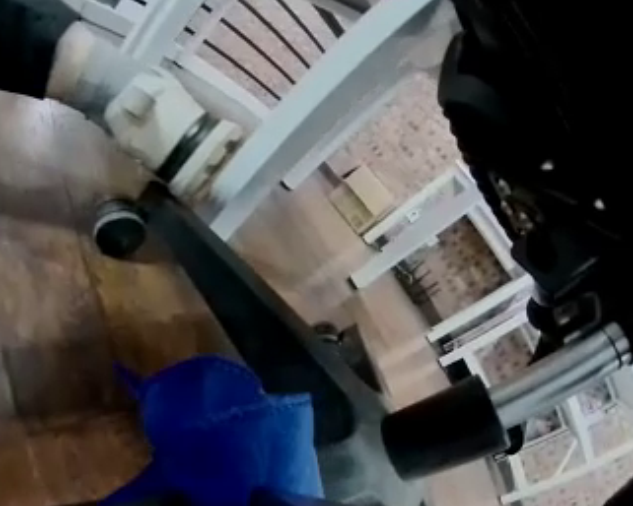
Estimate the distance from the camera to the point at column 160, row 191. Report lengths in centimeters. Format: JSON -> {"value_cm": 30.1}
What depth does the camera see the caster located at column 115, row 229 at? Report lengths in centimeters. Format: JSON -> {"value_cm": 29.3}
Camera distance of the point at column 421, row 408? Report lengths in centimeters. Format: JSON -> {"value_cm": 19.2}
